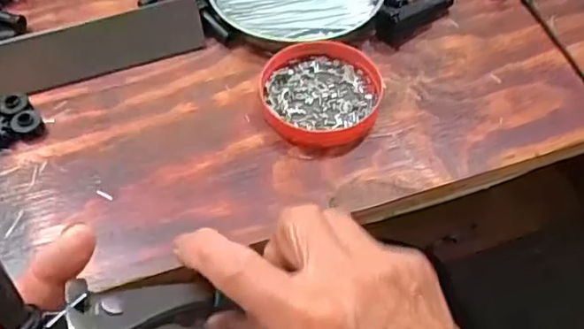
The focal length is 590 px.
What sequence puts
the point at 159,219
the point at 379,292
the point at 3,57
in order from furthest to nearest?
the point at 3,57 > the point at 159,219 > the point at 379,292

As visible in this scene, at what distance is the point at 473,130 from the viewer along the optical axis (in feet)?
1.30

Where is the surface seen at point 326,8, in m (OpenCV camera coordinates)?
(0.026, -0.119, 0.452)

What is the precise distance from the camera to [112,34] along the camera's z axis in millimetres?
450

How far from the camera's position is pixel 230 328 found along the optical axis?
0.857ft

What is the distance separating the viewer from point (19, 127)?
0.38 meters

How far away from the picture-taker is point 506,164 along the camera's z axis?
383mm

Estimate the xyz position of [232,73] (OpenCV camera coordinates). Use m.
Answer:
(-0.043, -0.065, 0.423)

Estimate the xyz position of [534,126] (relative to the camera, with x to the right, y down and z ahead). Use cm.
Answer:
(16.2, -2.6, 39.6)

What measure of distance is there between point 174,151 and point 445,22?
0.752ft

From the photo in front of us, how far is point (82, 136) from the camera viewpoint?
15.44 inches

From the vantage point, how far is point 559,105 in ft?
1.33

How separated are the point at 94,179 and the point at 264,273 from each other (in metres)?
0.18

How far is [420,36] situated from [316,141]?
0.429ft

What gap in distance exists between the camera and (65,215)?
0.35 meters

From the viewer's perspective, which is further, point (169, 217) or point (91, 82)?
point (91, 82)

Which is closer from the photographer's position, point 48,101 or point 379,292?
point 379,292

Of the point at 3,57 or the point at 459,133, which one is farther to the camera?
the point at 3,57

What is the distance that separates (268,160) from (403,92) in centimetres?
11.0

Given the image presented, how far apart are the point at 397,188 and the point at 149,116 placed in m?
0.17

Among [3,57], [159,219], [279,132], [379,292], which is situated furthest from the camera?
[3,57]

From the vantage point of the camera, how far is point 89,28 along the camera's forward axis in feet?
1.47

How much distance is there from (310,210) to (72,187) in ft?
0.58
